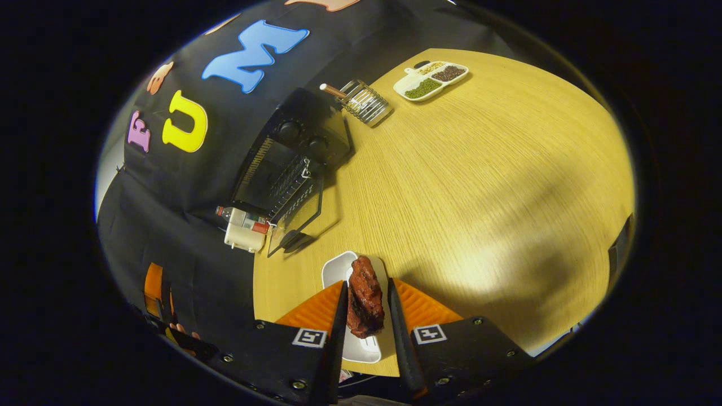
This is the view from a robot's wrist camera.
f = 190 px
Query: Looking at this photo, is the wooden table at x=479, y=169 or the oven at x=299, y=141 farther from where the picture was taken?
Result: The oven.
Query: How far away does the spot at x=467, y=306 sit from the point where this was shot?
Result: Approx. 0.113 m.
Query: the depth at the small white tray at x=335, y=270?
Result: Approx. 0.219 m.
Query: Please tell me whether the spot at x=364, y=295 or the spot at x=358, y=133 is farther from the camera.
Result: The spot at x=358, y=133.
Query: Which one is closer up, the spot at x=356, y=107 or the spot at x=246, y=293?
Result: The spot at x=356, y=107.
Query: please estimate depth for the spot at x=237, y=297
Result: Approx. 0.889 m.
